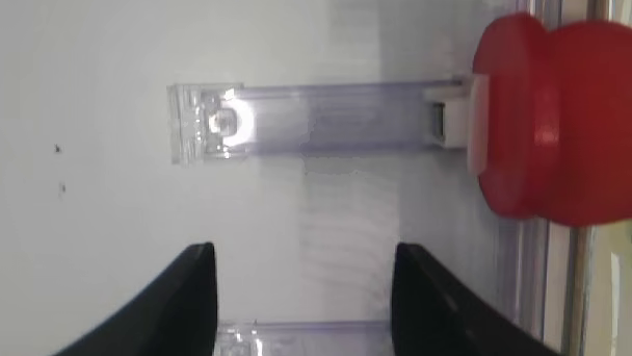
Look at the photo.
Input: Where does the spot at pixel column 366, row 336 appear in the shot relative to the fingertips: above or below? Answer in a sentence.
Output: In the shot, the spot at pixel column 366, row 336 is below the fingertips.
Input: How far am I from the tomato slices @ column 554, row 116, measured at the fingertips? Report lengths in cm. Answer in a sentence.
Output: The Euclidean distance from the gripper fingertips to the tomato slices @ column 554, row 116 is 10.6 centimeters.
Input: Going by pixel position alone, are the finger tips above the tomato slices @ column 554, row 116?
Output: No.
